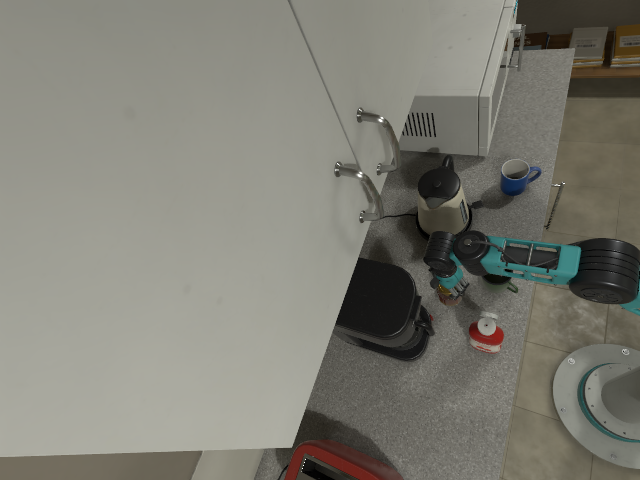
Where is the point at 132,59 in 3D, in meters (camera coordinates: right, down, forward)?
(-0.114, -0.110, 0.231)

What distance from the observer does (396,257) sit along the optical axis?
4.174ft

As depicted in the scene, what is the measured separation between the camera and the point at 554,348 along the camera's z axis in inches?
70.18

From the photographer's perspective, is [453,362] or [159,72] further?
[453,362]

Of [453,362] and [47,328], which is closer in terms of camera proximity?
[47,328]

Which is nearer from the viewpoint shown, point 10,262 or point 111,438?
point 10,262

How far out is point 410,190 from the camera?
1369 mm

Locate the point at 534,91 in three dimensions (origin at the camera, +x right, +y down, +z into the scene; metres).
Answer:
(0.776, -0.537, 1.375)

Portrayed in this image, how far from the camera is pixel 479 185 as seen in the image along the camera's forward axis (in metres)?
1.28

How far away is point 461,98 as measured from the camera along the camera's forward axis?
3.678 feet

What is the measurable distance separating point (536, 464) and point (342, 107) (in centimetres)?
183.0

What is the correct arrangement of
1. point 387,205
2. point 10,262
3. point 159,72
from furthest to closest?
point 387,205
point 159,72
point 10,262

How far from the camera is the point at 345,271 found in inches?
23.27

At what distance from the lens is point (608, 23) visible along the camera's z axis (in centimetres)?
225.1

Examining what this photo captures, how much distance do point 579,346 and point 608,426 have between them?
36.4 centimetres

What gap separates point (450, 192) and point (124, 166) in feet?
3.15

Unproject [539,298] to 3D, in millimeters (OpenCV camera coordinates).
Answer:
(1097, 292, 1899)

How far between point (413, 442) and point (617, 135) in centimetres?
212.6

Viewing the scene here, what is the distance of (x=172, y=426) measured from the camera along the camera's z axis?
1.042 ft

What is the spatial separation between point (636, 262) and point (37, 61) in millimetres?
847

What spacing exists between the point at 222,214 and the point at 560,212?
2.21 metres

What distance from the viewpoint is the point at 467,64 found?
115.9cm

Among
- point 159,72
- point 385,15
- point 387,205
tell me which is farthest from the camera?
point 387,205
